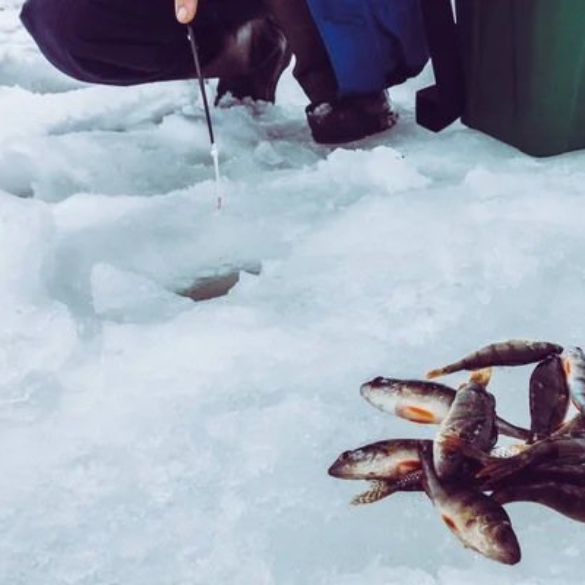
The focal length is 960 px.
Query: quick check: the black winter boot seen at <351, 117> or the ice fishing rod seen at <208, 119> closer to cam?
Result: The ice fishing rod
